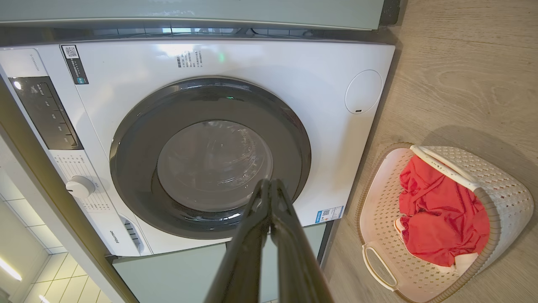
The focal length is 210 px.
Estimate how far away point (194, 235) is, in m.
0.600
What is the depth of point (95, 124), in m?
0.426
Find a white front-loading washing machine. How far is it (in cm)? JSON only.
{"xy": [170, 119], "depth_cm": 43.2}
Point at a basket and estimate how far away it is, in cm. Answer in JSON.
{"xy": [425, 285], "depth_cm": 39.7}
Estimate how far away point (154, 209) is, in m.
0.531
